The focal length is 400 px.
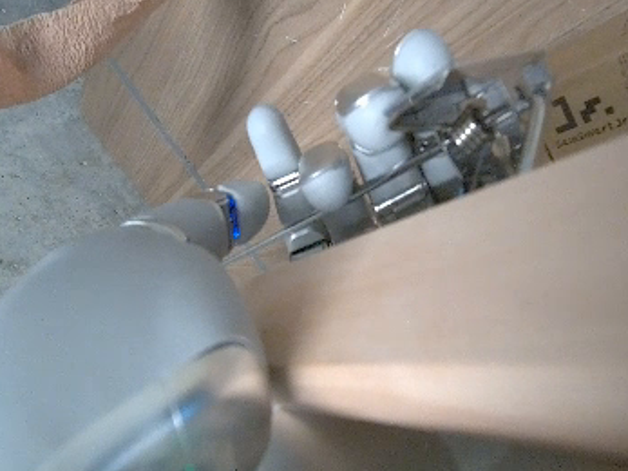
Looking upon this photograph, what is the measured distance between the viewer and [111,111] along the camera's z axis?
0.650 meters

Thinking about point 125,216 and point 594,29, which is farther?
point 125,216

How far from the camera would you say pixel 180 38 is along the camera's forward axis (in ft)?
1.458

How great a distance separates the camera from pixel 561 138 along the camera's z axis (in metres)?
0.191

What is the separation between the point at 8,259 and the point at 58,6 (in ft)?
1.450

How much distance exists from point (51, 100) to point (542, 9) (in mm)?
783

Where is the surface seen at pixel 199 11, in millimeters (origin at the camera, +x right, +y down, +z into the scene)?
(-112, -204, 400)

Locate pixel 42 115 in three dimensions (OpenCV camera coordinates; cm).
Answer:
(-46.5, -19.2, 71.7)

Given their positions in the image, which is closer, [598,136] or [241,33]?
[598,136]

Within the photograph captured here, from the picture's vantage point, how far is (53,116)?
2.376 ft

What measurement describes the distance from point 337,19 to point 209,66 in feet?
0.605

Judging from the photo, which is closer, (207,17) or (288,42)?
(288,42)

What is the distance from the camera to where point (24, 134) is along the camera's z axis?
0.696 m

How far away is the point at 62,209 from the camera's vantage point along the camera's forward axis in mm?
702

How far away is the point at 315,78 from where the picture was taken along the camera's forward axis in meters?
0.355

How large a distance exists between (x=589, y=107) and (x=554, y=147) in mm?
24

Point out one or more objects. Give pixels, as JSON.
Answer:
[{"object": "board", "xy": [527, 301]}]

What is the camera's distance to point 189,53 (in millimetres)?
449
